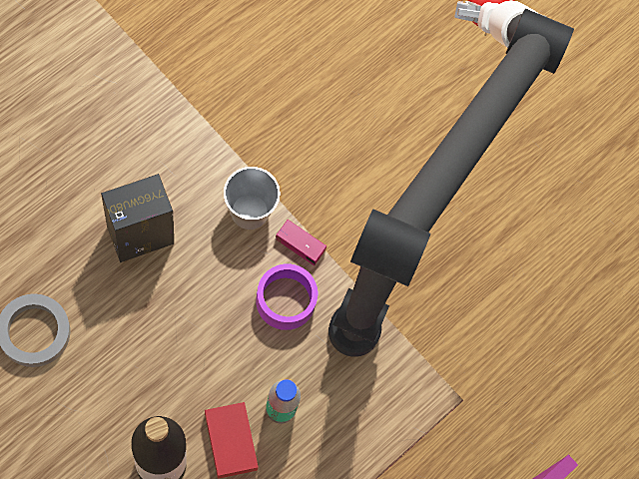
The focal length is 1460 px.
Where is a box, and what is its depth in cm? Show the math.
Position in the image: (301, 242)
Endpoints: (281, 229), (320, 256)
Apparent size = √((320 - 281)² + (256 - 229)²) = 47 px
Actual size ≈ 7.6 cm
Depth = focal length × actual size / apparent size = 1460 × 7.6 / 47 = 236.1 cm
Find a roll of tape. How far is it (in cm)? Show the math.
Position in the image: (49, 351)
Endpoints: (34, 294), (34, 366)
Apparent size = 366 - 294 = 72 px
Actual size ≈ 11.2 cm
Depth = focal length × actual size / apparent size = 1460 × 11.2 / 72 = 227.1 cm
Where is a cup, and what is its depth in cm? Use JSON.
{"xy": [251, 197], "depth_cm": 234.2}
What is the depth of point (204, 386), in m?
2.25
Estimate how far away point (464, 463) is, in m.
3.10
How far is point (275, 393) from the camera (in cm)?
213.1
